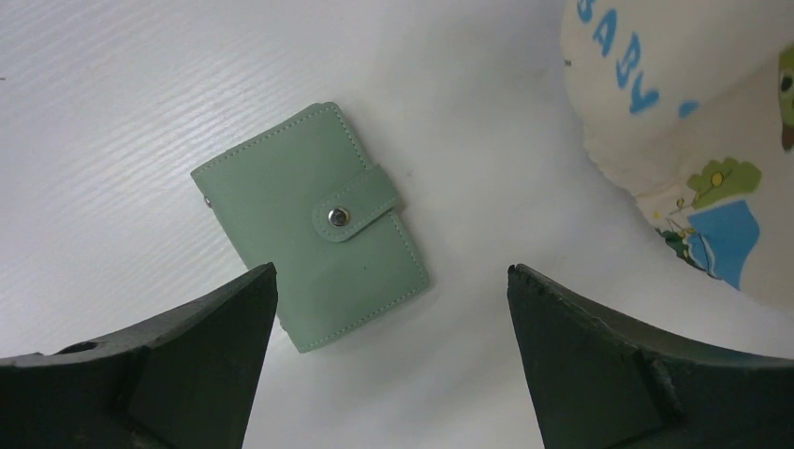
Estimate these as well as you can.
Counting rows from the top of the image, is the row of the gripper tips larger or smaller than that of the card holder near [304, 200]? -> larger
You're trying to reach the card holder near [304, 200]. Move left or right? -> left
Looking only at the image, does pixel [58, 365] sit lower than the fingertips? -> yes
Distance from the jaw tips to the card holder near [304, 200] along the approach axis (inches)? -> 2.0 inches
